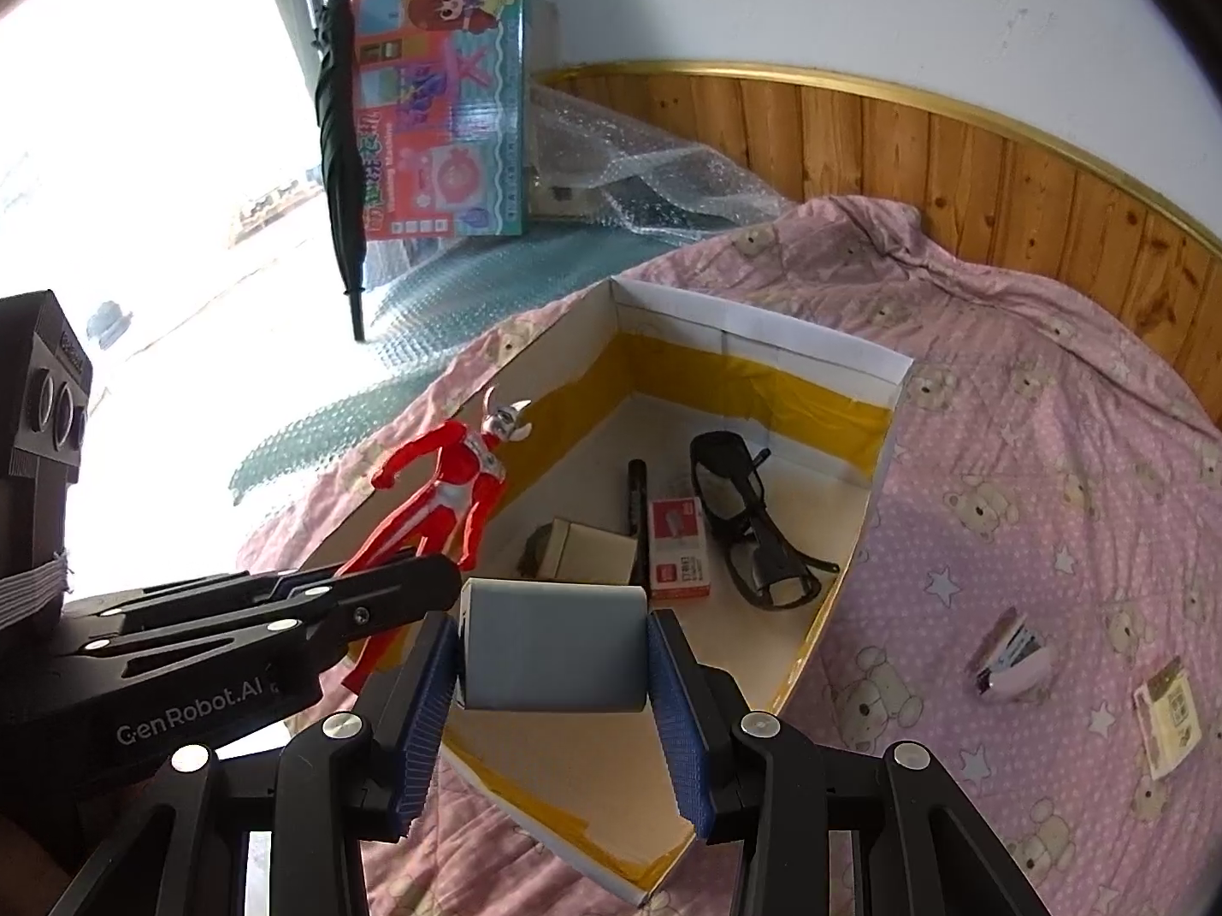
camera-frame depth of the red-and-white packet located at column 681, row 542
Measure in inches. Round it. The camera is 13 inches from the red-and-white packet located at column 681, row 542.
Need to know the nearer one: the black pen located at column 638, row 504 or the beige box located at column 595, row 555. The beige box is the nearer one.
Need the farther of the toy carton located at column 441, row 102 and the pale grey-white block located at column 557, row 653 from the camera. The toy carton is further.
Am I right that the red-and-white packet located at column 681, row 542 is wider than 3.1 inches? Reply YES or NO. NO
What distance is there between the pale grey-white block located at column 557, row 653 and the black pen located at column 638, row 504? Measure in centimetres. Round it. 26 centimetres or so.
